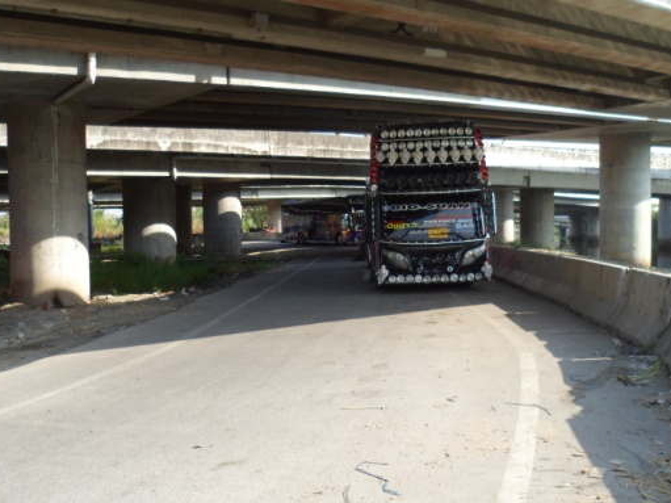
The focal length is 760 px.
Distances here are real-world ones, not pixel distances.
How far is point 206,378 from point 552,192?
141 ft

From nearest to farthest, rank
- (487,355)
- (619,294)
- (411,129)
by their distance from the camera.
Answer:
(487,355) < (619,294) < (411,129)

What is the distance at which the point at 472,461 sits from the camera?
5.70m

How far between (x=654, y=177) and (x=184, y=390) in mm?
44758

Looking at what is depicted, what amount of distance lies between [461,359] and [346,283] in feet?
41.5

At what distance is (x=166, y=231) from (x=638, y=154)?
69.7 feet

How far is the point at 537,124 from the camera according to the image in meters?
26.1

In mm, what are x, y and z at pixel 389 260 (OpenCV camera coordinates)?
(1268, 216, 17839)

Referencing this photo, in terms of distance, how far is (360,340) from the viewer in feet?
37.7

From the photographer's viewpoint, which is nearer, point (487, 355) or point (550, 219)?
point (487, 355)

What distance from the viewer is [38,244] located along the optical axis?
16.5 metres

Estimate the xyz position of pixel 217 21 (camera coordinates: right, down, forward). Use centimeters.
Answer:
(-185, -361, 1197)

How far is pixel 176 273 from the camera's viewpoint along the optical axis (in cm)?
2366

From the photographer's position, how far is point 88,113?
18.3 metres

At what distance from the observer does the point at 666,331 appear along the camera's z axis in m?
9.15

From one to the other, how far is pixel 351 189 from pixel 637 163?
37.4 meters

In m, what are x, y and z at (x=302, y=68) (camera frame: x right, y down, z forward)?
(-0.65, -3.61, 15.05)

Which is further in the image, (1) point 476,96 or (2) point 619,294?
(1) point 476,96

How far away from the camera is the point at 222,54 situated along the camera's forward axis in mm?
13978

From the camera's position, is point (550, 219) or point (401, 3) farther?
point (550, 219)

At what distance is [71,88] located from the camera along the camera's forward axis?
15341 mm

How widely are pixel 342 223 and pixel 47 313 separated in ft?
141

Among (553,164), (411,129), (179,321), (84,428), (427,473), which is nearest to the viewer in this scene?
(427,473)
